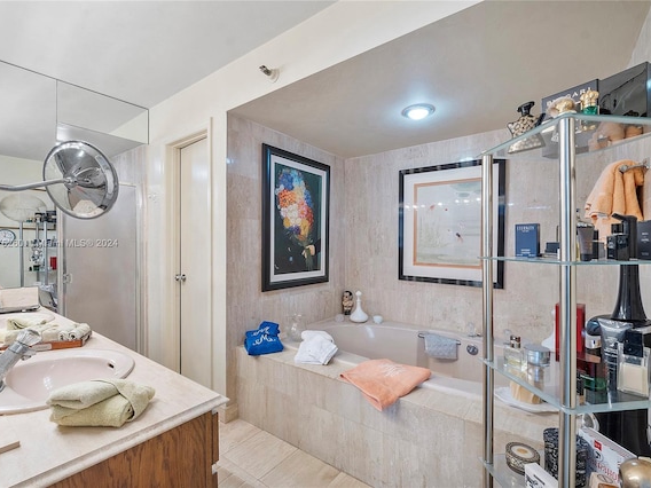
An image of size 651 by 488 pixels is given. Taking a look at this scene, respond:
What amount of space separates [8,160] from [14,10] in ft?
2.70

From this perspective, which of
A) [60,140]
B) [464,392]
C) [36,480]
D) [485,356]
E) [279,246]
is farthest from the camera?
[279,246]

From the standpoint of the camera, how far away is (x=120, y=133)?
103 inches

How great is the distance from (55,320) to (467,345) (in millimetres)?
2603

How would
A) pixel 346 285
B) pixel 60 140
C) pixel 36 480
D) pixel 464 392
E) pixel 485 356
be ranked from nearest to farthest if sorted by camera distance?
pixel 36 480 → pixel 485 356 → pixel 464 392 → pixel 60 140 → pixel 346 285

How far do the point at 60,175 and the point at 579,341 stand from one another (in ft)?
6.39

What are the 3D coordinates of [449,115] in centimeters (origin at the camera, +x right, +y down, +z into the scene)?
(86, -89, 209)

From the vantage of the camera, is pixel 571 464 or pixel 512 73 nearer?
pixel 571 464

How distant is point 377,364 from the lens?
5.92 ft

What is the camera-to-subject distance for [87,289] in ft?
7.19

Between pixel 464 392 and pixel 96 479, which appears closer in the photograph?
pixel 96 479

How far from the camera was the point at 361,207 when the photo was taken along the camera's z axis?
10.2ft

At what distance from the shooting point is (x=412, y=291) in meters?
2.81

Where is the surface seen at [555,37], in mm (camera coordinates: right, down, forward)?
(995, -892, 1289)

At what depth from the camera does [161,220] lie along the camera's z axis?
269 centimetres

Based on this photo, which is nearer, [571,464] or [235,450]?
[571,464]

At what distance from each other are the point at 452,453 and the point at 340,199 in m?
2.34

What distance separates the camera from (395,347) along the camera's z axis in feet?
8.84

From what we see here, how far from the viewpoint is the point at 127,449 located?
781mm

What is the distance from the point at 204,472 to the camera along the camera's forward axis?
928 millimetres

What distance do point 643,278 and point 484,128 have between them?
168cm

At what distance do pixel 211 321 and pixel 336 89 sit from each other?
1.79 m

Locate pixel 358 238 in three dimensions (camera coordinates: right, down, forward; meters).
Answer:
(0.34, -0.05, 3.16)
